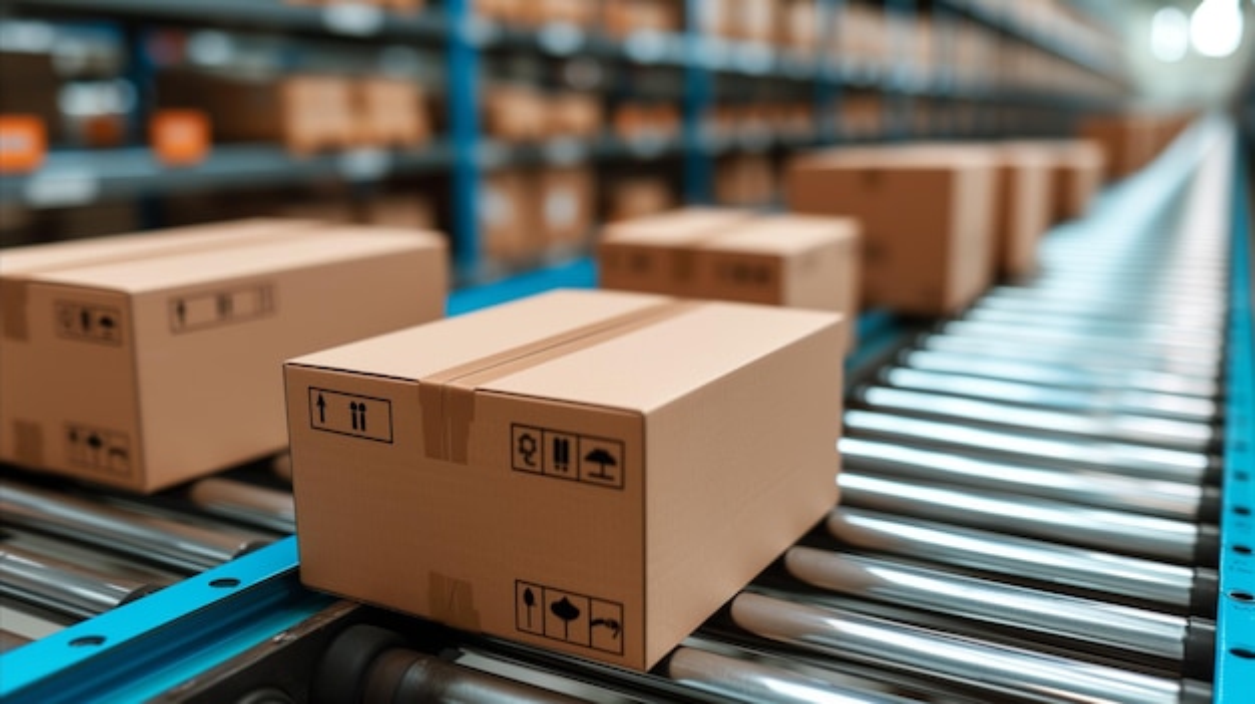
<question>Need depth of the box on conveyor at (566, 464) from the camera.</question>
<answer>138 cm</answer>
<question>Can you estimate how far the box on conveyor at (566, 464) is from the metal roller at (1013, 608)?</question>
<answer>45 cm</answer>
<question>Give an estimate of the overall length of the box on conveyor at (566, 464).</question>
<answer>45 cm</answer>
